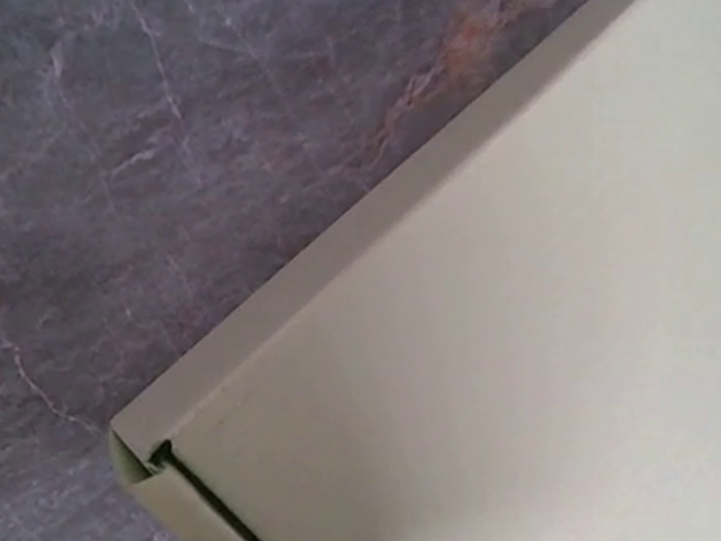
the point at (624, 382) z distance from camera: 13 cm
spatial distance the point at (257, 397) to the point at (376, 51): 8 cm
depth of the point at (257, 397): 10 cm
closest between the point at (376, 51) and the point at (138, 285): the point at (138, 285)
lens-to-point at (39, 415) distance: 13 cm
